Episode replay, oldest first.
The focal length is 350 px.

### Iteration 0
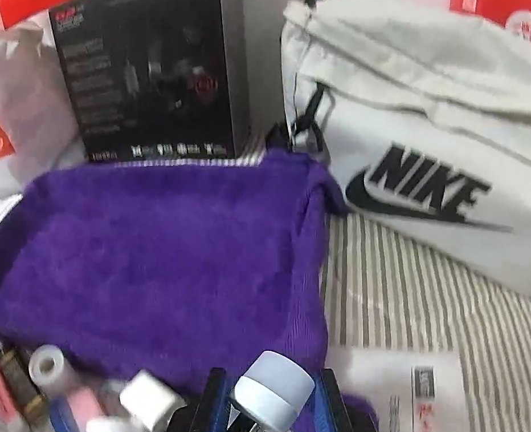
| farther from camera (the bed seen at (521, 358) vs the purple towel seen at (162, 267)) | the purple towel |
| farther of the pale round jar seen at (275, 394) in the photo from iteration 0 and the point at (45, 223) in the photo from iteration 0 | the point at (45, 223) in the photo from iteration 0 |

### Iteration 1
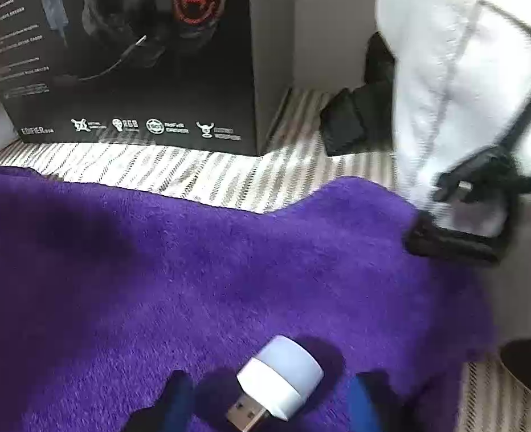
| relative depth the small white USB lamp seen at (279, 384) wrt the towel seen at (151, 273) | -4.4 cm |
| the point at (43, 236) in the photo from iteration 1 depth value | 15.8 cm |

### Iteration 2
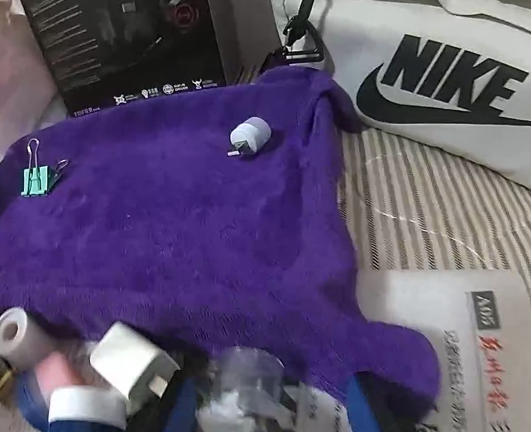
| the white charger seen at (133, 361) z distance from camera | 12.6 cm |
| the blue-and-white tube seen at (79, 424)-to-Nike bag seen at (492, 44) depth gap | 6.0 cm |
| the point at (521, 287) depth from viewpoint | 14.0 cm |

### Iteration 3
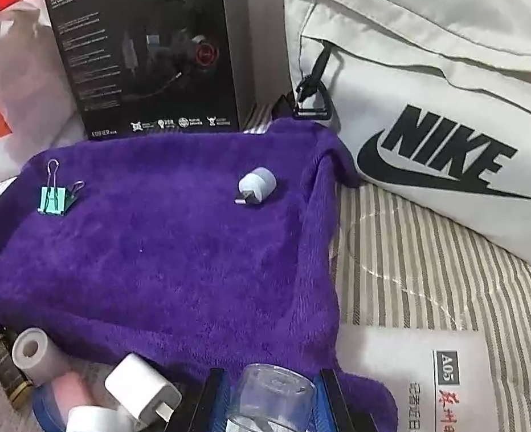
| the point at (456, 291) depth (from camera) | 20.5 cm |
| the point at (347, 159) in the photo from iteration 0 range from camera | 28.3 cm |
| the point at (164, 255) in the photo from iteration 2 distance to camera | 19.6 cm |

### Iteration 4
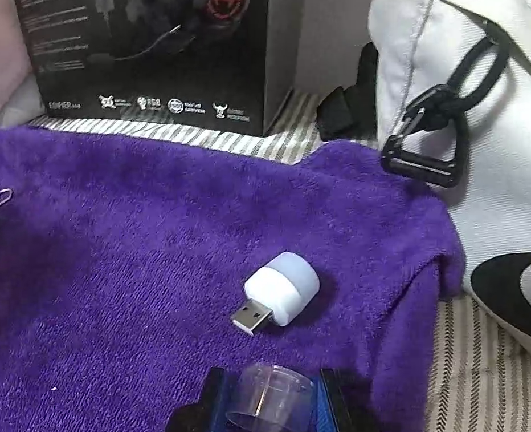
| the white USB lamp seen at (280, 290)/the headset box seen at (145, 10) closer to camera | the white USB lamp |

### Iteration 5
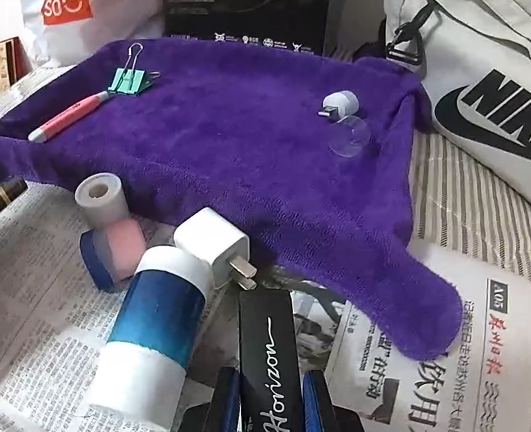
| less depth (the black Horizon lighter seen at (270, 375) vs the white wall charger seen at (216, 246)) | the black Horizon lighter |
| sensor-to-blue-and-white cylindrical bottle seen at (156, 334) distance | 12.5 cm |
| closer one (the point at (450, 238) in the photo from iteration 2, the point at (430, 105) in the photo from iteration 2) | the point at (450, 238) in the photo from iteration 2 |
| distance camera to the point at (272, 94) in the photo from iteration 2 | 26.8 cm |
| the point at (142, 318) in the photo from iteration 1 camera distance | 13.6 cm |
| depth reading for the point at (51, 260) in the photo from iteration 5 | 18.6 cm |
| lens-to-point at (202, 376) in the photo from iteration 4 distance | 11.9 cm |
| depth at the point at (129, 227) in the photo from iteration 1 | 14.1 cm |
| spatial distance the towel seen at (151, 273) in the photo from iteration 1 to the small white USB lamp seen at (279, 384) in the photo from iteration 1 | 7.5 cm |
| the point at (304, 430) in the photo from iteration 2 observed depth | 11.9 cm |
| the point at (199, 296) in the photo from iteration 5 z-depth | 14.7 cm |
